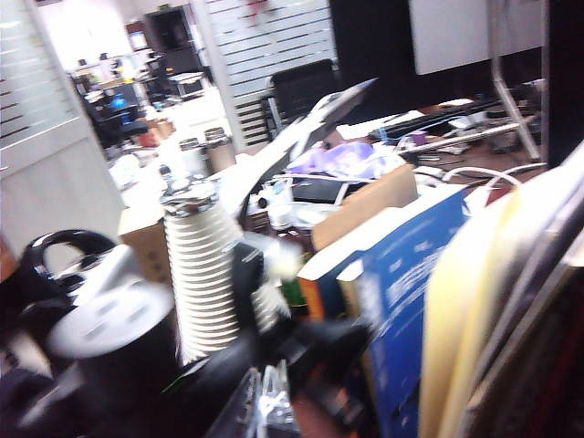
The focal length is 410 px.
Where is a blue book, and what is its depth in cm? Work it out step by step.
Location: (398, 264)
Edge pixels: (376, 403), (422, 196)
Size in the image = √((422 - 376)² + (403 - 196)²) = 212 px
Actual size ≈ 19.1 cm
Distance from the camera = focal length · actual size / size in the image = 410 · 19.1 / 212 = 36.9 cm
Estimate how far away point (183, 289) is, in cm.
54.8
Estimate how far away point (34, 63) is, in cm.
191.6
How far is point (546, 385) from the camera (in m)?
0.27
